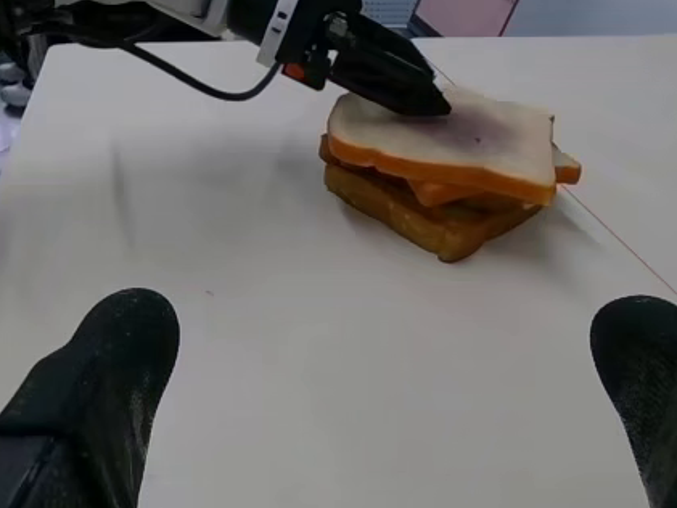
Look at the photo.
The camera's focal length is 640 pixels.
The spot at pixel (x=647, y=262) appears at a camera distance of 385 mm.
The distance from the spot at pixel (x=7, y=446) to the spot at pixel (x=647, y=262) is 391 mm.
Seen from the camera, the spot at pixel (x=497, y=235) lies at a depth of 395 mm.
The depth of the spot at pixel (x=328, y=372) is 283 mm.
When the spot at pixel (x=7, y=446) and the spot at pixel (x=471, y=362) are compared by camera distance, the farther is the spot at pixel (x=471, y=362).
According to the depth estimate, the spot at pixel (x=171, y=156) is 453 mm from the camera.
